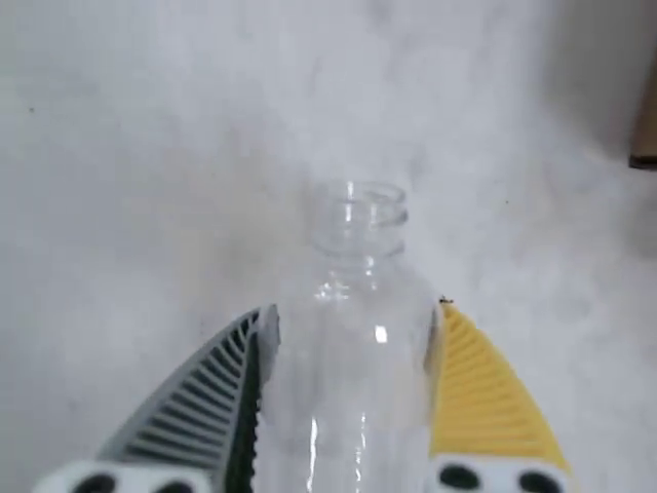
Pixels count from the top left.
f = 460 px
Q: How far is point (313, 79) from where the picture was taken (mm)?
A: 147
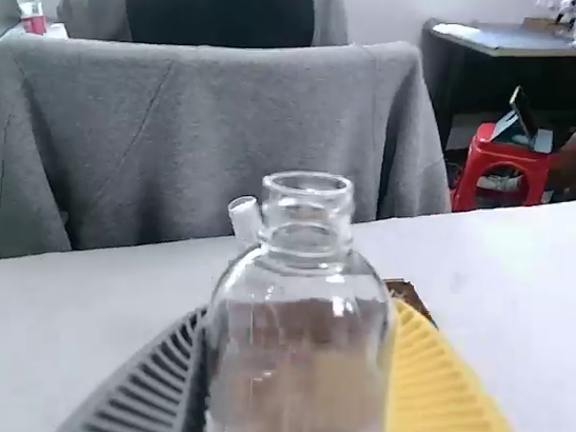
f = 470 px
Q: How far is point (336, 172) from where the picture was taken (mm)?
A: 556
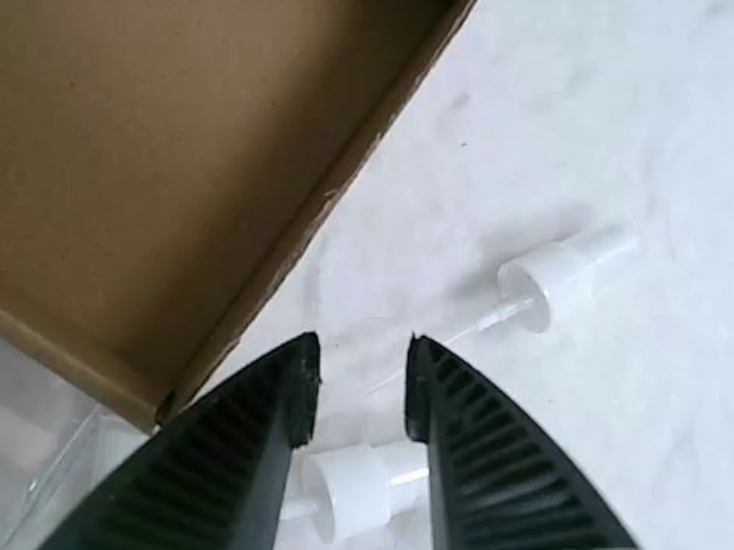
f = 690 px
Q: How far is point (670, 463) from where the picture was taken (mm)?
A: 242
